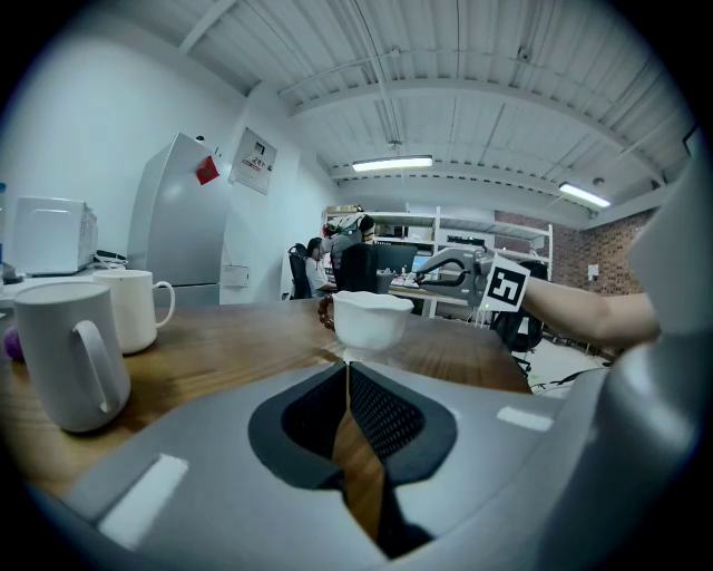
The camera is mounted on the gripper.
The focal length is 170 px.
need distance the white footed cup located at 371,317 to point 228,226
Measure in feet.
5.7
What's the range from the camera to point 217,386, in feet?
0.4
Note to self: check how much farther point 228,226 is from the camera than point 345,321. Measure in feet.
3.6
